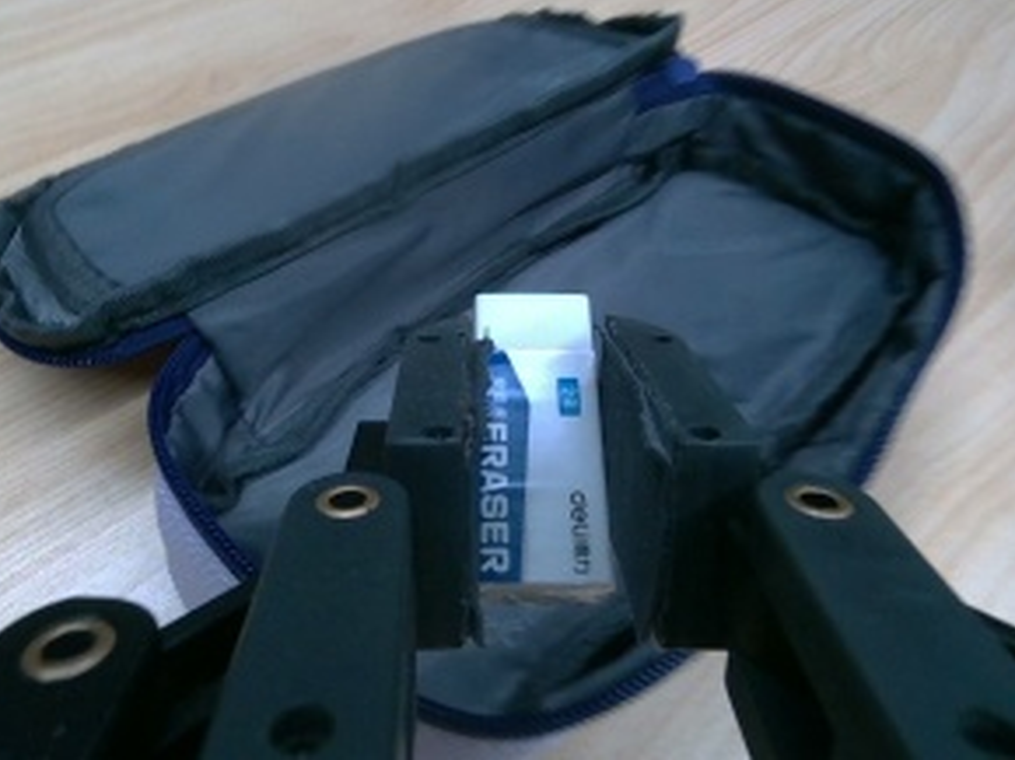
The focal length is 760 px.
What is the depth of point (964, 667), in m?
0.05
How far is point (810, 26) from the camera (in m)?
0.34
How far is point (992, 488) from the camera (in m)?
0.20
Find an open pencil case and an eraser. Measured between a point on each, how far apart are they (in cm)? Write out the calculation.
Open pencil case: at (771, 250), depth ~ 23.6 cm
Eraser: at (537, 446), depth ~ 9.6 cm
Gap in the image plane ~ 9.6 cm
Depth gap = 23.6 - 9.6 = 14.0 cm
Total distance = sqrt(gap in the image plane**2 + depth gap**2) = sqrt(9.6**2 + 14.0**2) = 17.0 cm
